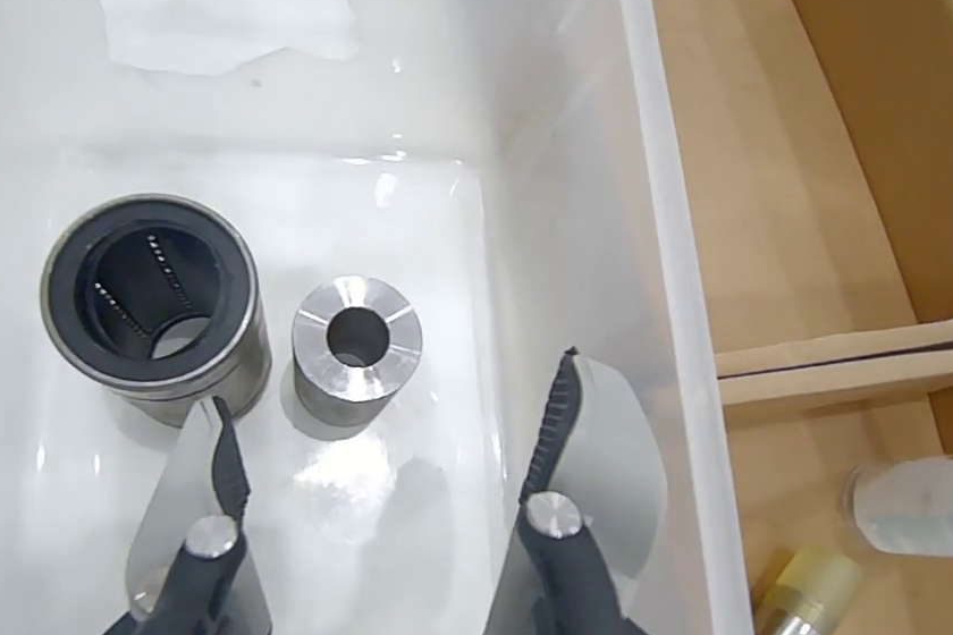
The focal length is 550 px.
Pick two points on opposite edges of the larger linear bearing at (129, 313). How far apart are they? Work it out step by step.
True size ≈ 5.0 cm
Edge pixels: (44, 325), (257, 296)
Size in pixels = √((257 − 44)² + (325 − 296)²) = 215 px
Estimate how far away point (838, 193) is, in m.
0.262
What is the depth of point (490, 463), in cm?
20.9
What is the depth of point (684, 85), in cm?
26.1
